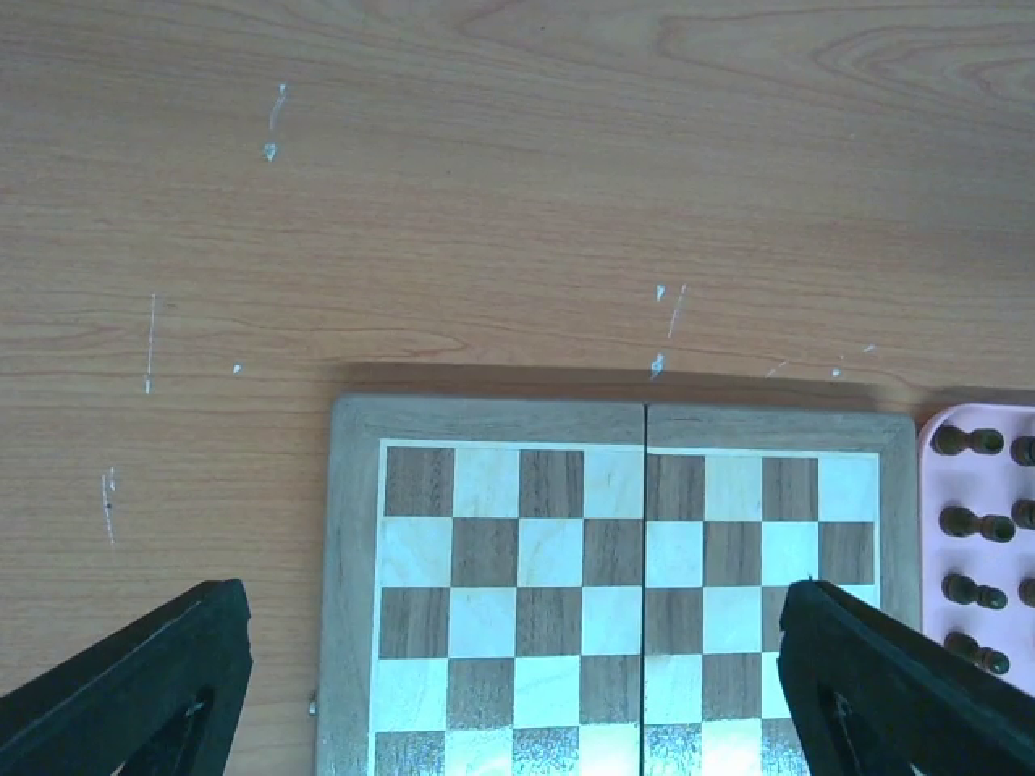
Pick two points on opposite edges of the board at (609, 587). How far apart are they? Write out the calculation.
Real size: about 28.4 cm
Opposite edges: (325, 585), (917, 591)
Size in pixels = sqrt((917 - 325)^2 + (591 - 585)^2) = 592 px
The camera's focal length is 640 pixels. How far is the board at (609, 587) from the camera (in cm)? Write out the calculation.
Distance from the camera = focal length * real size / size in pixels = 640 * 28.4 / 592 = 30.7 cm
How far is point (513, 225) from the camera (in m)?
0.320
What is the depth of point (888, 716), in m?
0.070
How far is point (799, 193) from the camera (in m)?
0.343
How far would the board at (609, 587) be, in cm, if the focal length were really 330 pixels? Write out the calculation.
Distance from the camera = focal length * real size / size in pixels = 330 * 28.4 / 592 = 15.8 cm
